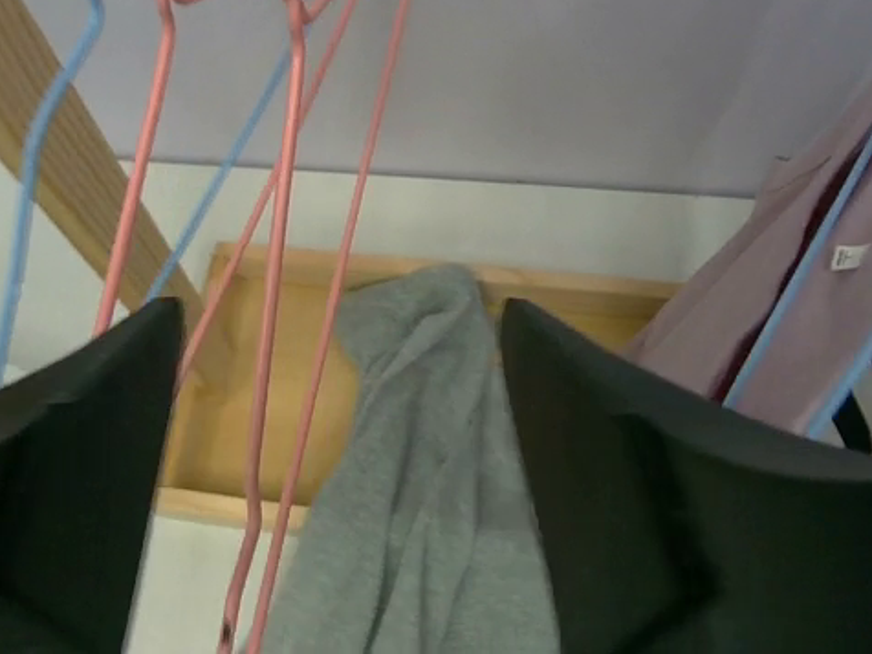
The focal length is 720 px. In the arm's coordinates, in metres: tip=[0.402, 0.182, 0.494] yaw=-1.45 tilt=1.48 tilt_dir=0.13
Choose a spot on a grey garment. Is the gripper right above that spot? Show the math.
Grey garment: at (420, 552)
Where the gripper would land: (385, 599)
Gap right in the image ≈ 0.025 m
Gap up in the image ≈ 0.026 m
Image right, in the arm's axes = (cos(yaw), sin(yaw)) = (cos(-1.45), sin(-1.45)) = (0.121, -0.993)
Image up, in the arm's axes = (-sin(yaw), cos(yaw)) = (0.993, 0.121)
Move = gap right · image right + gap up · image up = 0.025 · (0.121, -0.993) + 0.026 · (0.993, 0.121) = (0.029, -0.022) m
Goal = tip + move = (0.402, 0.182) + (0.029, -0.022) = (0.431, 0.160) m
Distance to move = √(0.029² + (-0.022)²) = 0.036 m
Lined up (within 0.02 m)? 0.036 ≥ 0.02, so no
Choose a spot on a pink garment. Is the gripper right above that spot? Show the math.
Pink garment: at (704, 328)
Where the gripper would land: (385, 599)
Gap right in the image ≈ 0.174 m
Gap up in the image ≈ 0.095 m
Image right, in the arm's axes = (cos(yaw), sin(yaw)) = (cos(-1.45), sin(-1.45)) = (0.121, -0.993)
Image up, in the arm's axes = (-sin(yaw), cos(yaw)) = (0.993, 0.121)
Move = gap right · image right + gap up · image up = 0.174 · (0.121, -0.993) + 0.095 · (0.993, 0.121) = (0.115, -0.161) m
Goal = tip + move = (0.402, 0.182) + (0.115, -0.161) = (0.517, 0.021) m
Distance to move = √(0.115² + (-0.161)²) = 0.198 m
Lined up (within 0.02 m)? 0.198 ≥ 0.02, so no
